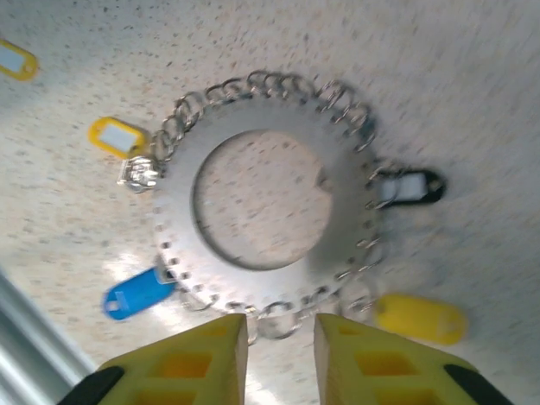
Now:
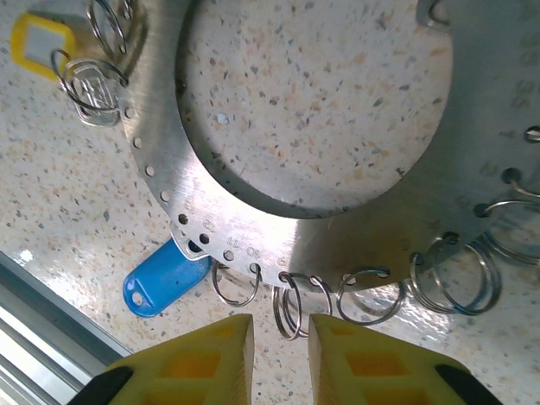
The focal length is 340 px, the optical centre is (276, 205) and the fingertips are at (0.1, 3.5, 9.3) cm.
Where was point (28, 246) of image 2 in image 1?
[22, 255]
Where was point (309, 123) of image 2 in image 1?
[255, 216]
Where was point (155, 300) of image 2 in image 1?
[127, 306]
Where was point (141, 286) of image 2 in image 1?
[119, 294]
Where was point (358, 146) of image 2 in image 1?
[277, 233]
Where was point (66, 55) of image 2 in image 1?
[134, 148]
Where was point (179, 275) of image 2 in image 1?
[151, 292]
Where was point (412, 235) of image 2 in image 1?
[305, 286]
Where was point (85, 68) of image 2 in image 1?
[143, 161]
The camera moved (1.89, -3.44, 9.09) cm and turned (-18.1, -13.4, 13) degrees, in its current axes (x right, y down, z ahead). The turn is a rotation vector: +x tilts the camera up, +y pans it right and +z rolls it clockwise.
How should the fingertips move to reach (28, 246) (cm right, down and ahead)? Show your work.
In image 1: (22, 255)
Lens distortion: small
Without the rotation = (22, 255) rotated by (18.1, 13.4, -13) degrees = (135, 188)
Disparity in x = 135 - 28 = 107 px
Pixels from centre = 135 - 276 = -141 px
Depth = (focal length * move right - pixels from centre * move ahead) / disparity = (340 * 1.89 - (-141) * 9.09) / 107 = (642.6 - (-1281.69)) / 107 = 1924.29 / 107 = 18.0 cm
Right of the camera ≈ -13.3 cm
Down from the camera ≈ 2.2 cm
Offset = (right, down, depth) - fingertips = (-13.3, 2.2, 18.0) - (0.1, 3.5, 9.3) = (-13.4, -1.3, 8.7) cm
Between the fingers? no
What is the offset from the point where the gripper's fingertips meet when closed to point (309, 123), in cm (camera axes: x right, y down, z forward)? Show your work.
In image 1: (255, 216)
Lens distortion: small, but the parallax is too slight for a reliable depth
Estimated depth ≈ 11.1 cm
Right of the camera = (x - centre x) * depth / focal length = (309 - 276) * 11.1 / 340 = 1.1 cm
Down from the camera = (y - centre y) * depth / focal length = (123 - 205) * 11.1 / 340 = -2.7 cm
Offset = (right, down, depth) - fingertips = (1.1, -2.7, 11.1) - (0.1, 3.5, 9.3) = (1.0, -6.2, 1.8) cm
Between the fingers? no
